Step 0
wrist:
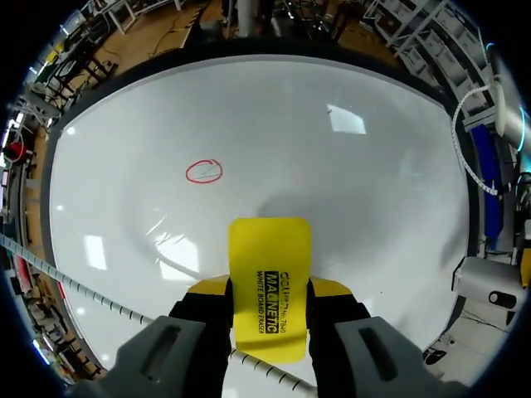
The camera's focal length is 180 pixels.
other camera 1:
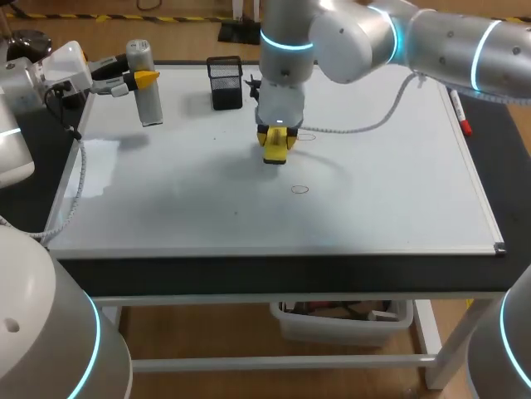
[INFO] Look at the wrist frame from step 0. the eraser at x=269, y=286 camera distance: 8.7 centimeters
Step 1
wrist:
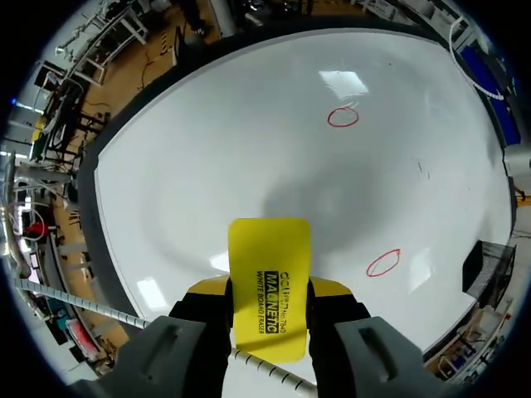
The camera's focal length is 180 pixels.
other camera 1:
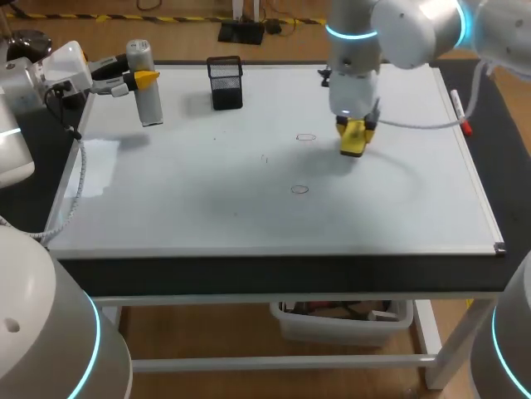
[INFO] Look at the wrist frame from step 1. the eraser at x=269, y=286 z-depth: 8.6 centimeters
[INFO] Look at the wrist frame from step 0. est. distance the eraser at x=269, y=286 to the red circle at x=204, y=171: 11.7 centimeters
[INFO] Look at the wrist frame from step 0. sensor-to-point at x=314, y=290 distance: 8.1 centimeters
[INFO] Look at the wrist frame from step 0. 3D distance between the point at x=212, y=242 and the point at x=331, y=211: 11.7 centimeters
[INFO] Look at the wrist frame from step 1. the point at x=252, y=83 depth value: 16.6 centimeters
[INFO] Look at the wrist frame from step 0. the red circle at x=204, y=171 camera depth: 15.4 centimeters
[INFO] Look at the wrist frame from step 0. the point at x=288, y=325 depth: 8.4 centimeters
